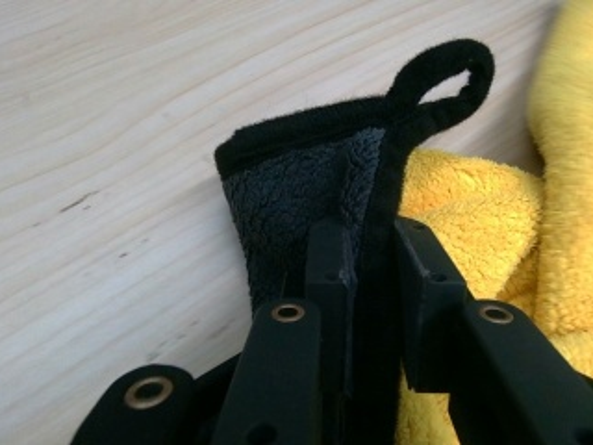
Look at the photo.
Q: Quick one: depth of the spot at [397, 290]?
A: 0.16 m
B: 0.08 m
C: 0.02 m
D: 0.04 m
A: B
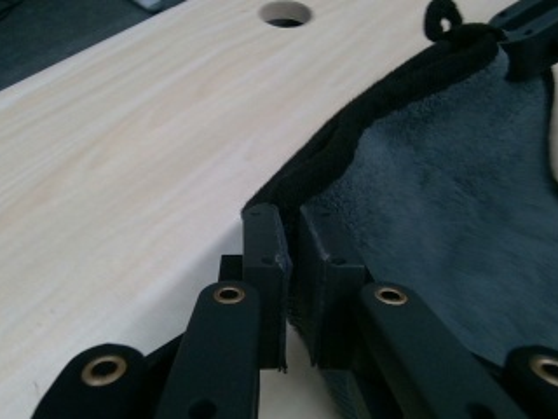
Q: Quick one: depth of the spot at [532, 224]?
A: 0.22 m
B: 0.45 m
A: A
